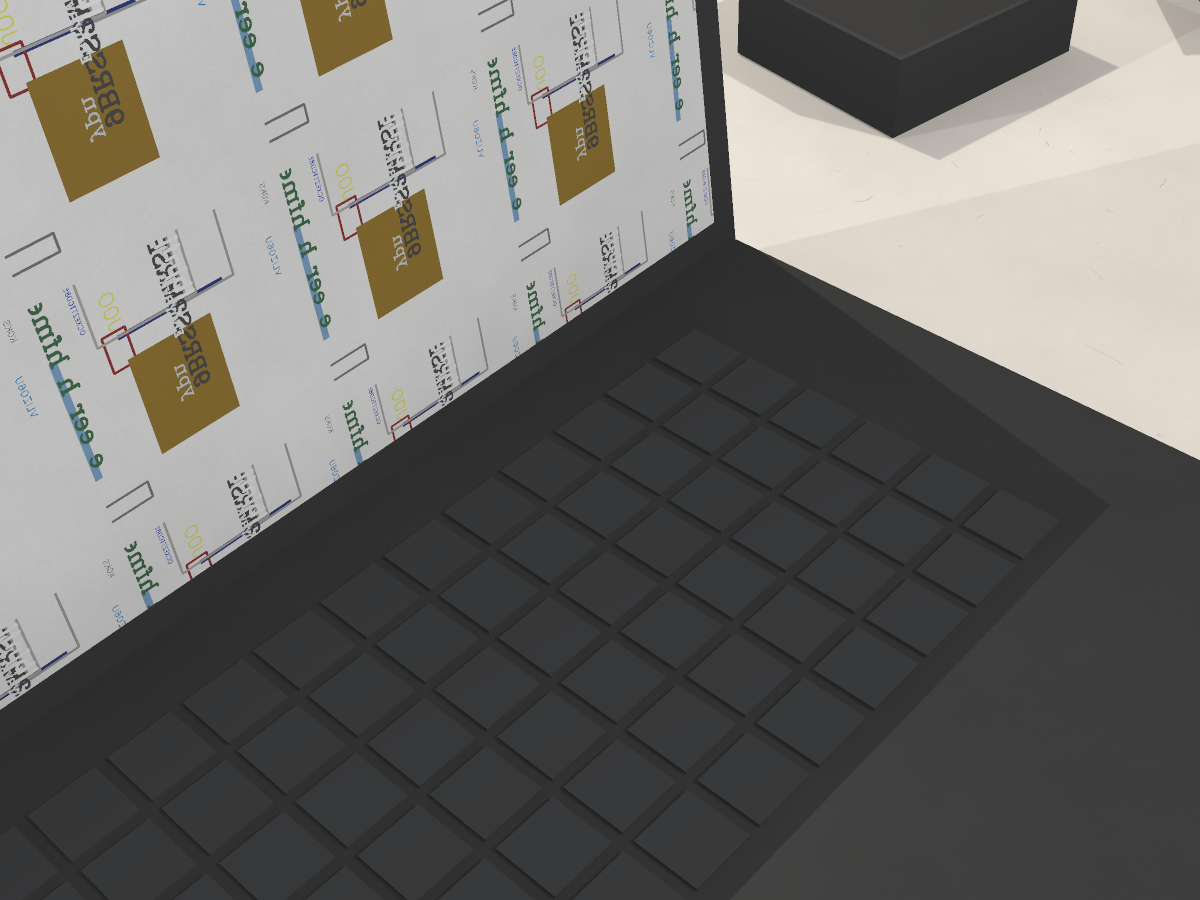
The spot at pixel [688, 67] lies at roughly 41.8 centimetres from the camera.
Measured point to point, the spot at pixel [622, 269] and the spot at pixel [339, 774] are 16.6 centimetres apart.
As far as I can tell, the spot at pixel [1062, 895] is 29.8 centimetres from the camera.
Measured from the camera, the spot at pixel [622, 269] sits behind the spot at pixel [339, 774] by 10.4 centimetres.
Of the spot at pixel [642, 812] and the spot at pixel [909, 50], the more distant from the viewpoint is the spot at pixel [909, 50].
Taking depth into account, the spot at pixel [909, 50] and the spot at pixel [1062, 895] are 29.0 centimetres apart.
